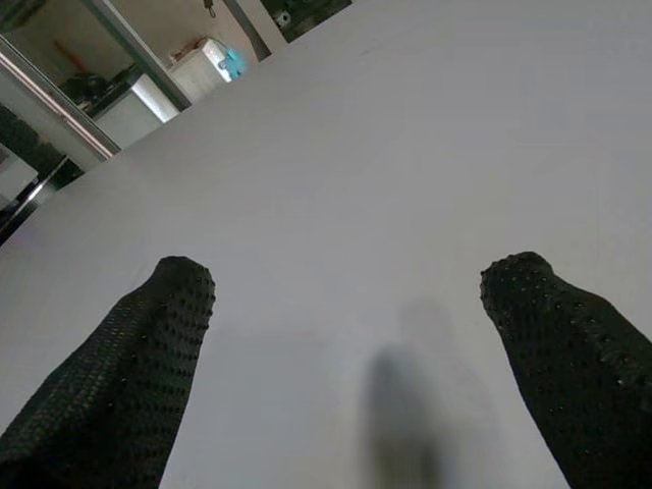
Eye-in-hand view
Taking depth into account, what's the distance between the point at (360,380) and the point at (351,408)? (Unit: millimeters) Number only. 11
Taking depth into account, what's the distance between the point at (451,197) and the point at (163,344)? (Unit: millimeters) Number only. 165
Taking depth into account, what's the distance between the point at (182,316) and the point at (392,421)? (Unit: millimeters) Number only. 98
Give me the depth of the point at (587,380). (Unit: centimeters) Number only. 6.6
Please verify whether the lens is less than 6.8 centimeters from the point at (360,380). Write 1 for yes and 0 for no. 0
